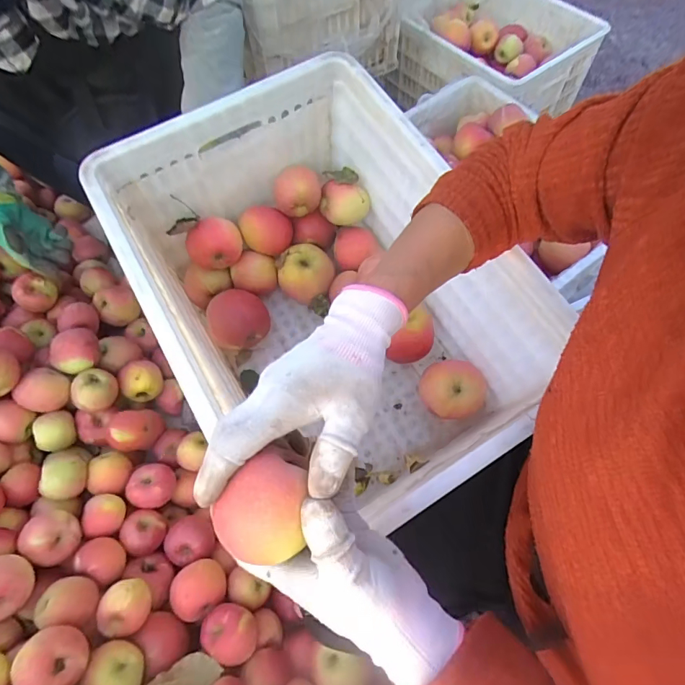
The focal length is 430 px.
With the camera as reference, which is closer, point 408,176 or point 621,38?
point 408,176

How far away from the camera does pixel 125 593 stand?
647 millimetres

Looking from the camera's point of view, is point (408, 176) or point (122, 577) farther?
point (122, 577)

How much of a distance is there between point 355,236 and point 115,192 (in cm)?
31.8

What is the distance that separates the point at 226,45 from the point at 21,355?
666 mm

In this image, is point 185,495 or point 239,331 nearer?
point 239,331

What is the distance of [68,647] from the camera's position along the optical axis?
1.877ft

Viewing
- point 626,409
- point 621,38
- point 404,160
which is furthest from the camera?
point 621,38

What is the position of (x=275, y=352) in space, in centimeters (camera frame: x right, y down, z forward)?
(-10.5, 1.6, 67.1)

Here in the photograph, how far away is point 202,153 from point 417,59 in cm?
91.9

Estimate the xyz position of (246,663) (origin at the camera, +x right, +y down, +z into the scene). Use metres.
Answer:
(-0.149, 0.500, 0.668)

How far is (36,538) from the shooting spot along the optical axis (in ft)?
2.146

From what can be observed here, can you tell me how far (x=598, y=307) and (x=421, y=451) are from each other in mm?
407

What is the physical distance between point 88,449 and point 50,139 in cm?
58.5

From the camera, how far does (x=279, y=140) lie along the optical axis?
1.889 feet

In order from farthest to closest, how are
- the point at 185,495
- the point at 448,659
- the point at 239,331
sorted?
the point at 185,495 > the point at 239,331 > the point at 448,659

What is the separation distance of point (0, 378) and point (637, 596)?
2.899ft

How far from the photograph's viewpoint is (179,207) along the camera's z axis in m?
0.570

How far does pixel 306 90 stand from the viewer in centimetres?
55.4

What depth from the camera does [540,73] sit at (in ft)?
3.397

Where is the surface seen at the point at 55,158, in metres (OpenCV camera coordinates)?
(-0.560, -0.359, 0.836)

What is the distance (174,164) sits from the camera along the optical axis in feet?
1.697

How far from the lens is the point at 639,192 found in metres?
0.230
